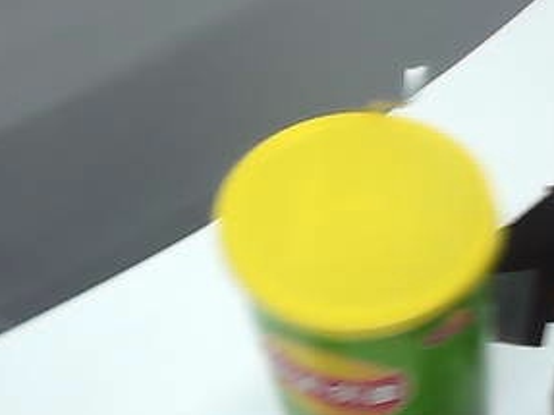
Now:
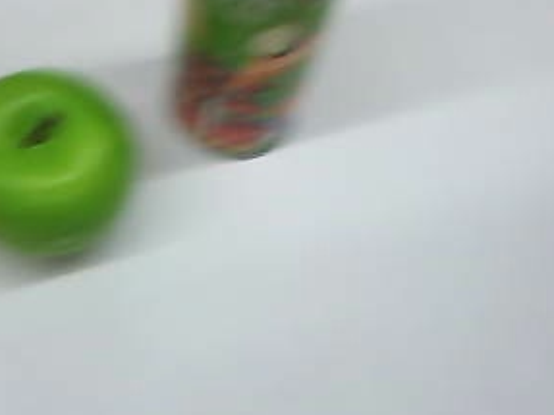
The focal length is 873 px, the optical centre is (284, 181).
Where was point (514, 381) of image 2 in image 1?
out of view
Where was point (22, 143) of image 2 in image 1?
out of view
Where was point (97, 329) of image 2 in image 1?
out of view
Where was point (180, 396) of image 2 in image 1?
out of view
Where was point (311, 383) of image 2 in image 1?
out of view
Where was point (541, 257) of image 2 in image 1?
out of view
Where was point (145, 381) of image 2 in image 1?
out of view
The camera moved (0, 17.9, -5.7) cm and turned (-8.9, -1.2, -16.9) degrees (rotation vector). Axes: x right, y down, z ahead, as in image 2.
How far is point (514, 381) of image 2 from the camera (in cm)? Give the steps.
Match in image 1: out of view, so can't triangulate
Depth by eye ≈ 41.3 cm
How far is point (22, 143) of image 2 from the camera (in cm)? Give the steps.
Match in image 1: out of view, so can't triangulate
Depth by eye ≈ 35.4 cm
